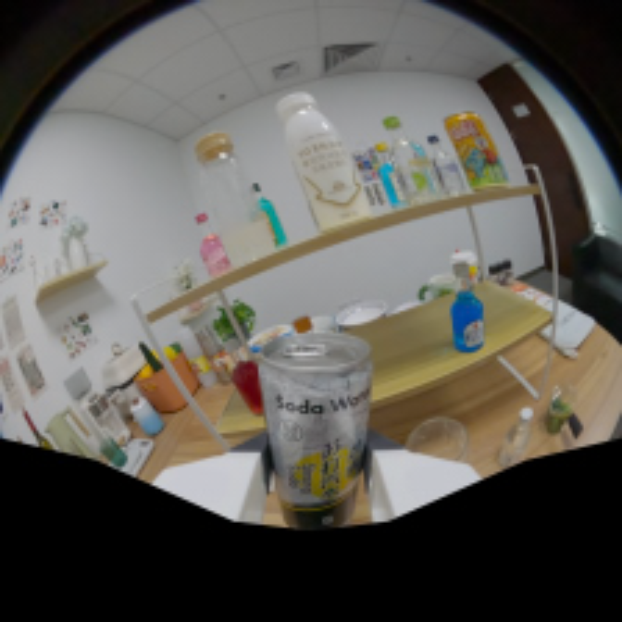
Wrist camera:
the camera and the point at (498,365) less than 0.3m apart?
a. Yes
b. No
b. No
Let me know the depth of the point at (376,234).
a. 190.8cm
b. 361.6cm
a. 190.8cm
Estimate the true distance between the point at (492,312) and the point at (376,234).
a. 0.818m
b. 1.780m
b. 1.780m
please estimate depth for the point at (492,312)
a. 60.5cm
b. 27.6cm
b. 27.6cm
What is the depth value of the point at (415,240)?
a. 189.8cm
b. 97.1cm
a. 189.8cm
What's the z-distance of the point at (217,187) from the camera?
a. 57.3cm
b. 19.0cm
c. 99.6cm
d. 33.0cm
b. 19.0cm
